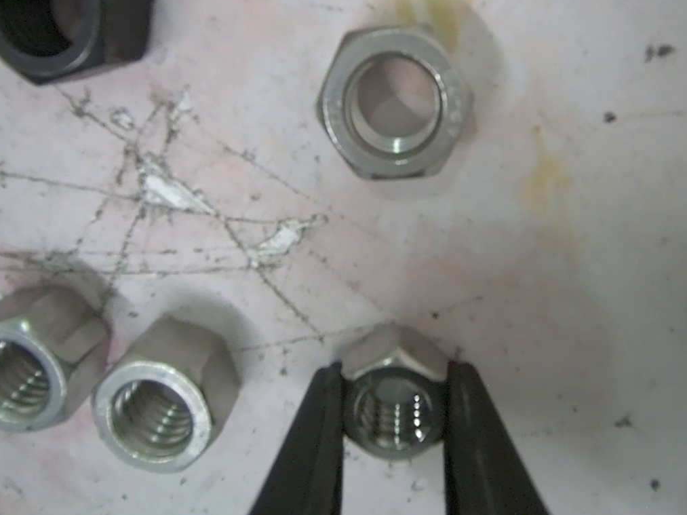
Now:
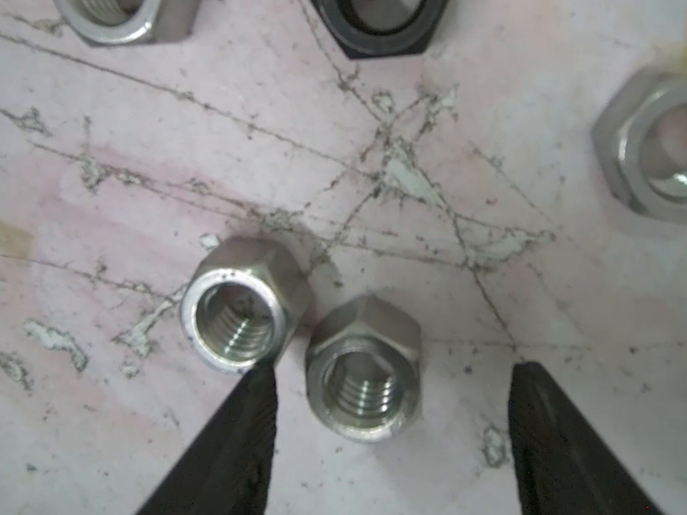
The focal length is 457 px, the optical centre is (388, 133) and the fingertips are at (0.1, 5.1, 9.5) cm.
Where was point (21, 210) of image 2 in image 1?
out of view
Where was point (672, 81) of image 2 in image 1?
[358, 38]
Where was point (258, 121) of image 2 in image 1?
[6, 167]
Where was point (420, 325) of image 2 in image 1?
[224, 337]
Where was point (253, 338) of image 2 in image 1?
[38, 392]
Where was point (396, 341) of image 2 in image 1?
[171, 363]
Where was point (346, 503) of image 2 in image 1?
out of view
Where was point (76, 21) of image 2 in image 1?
out of view
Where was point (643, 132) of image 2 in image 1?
[342, 96]
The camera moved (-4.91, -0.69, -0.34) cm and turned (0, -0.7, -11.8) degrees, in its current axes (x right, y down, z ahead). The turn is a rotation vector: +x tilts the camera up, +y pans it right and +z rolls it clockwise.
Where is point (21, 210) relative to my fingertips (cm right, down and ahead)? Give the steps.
Match in image 1: out of view, so can't triangulate
Depth: about 10.8 cm
Right of the camera = (x - centre x) * depth / focal length = (21 - 388) * 10.8 / 457 = -8.7 cm
Down from the camera = (y - centre y) * depth / focal length = (210 - 133) * 10.8 / 457 = 1.8 cm
Offset = (right, down, depth) - fingertips = (-8.7, 1.8, 10.8) - (0.1, 5.1, 9.5) = (-8.8, -3.3, 1.3) cm
Between the fingers? no
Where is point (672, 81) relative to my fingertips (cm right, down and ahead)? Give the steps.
Match in image 1: (358, 38)
Lens distortion: small
Without the rotation = (358, 38) rotated by (0, 0.7, 11.8) degrees = (384, 34)
Parallax in x = 384 - 672 = -288 px
Pixels from centre = 384 - 388 = -4 px
Depth = (focal length * move right - pixels from centre * move ahead) / parallax = (457 * (-4.91) - (-4) * (-0.34)) / (-288) = (-2243.87 - 1.36) / (-288) = -2245.23 / (-288) = 7.8 cm
Right of the camera = (x - centre x) * depth / focal length = (672 - 388) * 7.8 / 457 = 4.8 cm
Down from the camera = (y - centre y) * depth / focal length = (81 - 133) * 7.8 / 457 = -0.9 cm
Offset = (right, down, depth) - fingertips = (4.8, -0.9, 7.8) - (0.1, 5.1, 9.5) = (4.7, -6.0, -1.7) cm
Between the fingers? no
